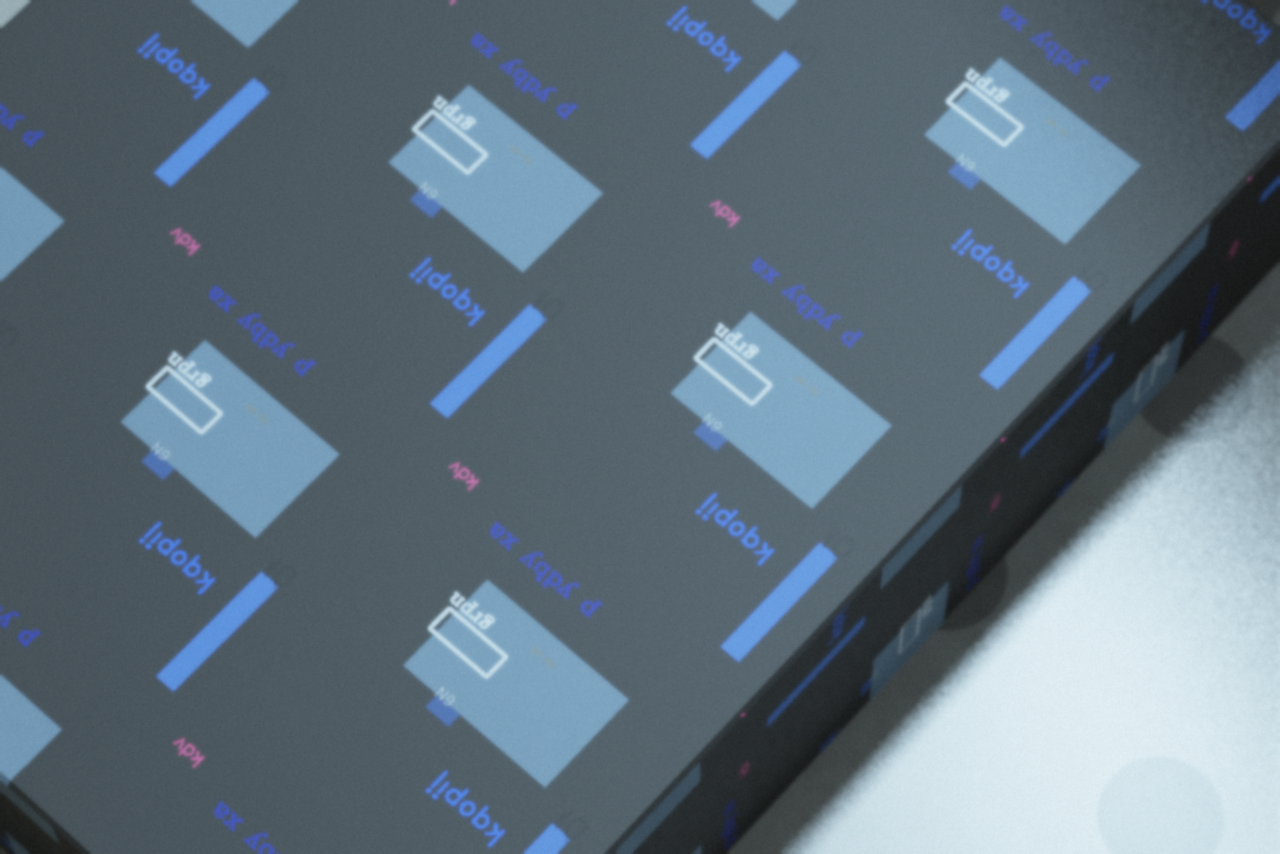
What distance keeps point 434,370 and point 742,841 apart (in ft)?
0.29

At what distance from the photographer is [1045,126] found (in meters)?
0.63

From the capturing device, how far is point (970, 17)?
0.64 metres

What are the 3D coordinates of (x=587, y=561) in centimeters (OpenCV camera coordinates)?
(-0.7, 1.9, 60.5)

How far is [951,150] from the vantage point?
24.81 inches

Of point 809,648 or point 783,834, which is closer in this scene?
point 809,648

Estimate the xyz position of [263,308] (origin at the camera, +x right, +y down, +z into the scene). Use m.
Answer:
(-0.055, -0.017, 0.622)

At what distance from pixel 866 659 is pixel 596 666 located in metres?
0.05

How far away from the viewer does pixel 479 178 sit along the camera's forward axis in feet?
2.07

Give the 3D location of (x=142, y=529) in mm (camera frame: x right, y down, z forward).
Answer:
(-71, 15, 608)

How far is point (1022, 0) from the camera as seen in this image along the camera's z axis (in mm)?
640

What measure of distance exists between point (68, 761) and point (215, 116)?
10.2cm

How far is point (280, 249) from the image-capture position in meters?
0.63

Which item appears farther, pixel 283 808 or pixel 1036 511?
pixel 1036 511

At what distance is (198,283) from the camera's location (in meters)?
0.62

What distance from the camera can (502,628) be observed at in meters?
0.60

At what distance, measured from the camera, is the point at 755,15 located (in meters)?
0.64

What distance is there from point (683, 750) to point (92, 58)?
14.1cm

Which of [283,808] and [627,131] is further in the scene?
[627,131]

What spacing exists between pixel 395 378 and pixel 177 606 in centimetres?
4.6
